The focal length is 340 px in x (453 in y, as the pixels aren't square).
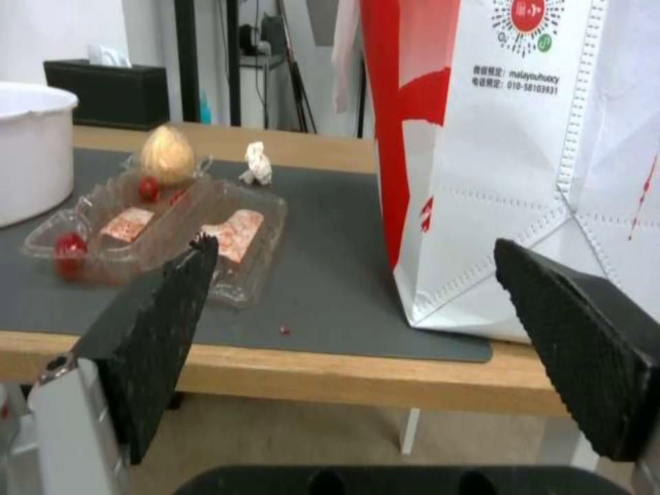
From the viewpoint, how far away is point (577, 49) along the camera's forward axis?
0.750ft

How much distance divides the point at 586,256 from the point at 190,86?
3.285ft

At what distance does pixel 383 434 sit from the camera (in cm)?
117.2

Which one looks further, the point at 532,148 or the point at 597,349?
the point at 532,148

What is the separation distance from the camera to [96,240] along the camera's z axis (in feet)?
1.15

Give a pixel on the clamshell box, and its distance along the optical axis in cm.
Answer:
(164, 229), 35.3 cm

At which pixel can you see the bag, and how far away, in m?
[523,157], 0.251 m

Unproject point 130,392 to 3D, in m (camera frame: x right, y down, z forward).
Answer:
(-0.045, 0.025, 0.076)

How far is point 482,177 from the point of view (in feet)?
0.85

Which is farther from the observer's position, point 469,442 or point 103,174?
point 469,442

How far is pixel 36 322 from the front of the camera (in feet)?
0.95

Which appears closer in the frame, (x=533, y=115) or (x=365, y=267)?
(x=533, y=115)

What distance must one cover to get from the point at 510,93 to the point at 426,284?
0.13 m

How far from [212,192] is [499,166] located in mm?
357

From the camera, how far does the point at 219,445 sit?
109.8 cm

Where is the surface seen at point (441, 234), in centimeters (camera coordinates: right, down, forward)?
(9.1, -0.5, 27.7)

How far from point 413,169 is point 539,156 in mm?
92

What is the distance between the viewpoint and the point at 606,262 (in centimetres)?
25.7

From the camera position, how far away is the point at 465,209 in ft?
0.88
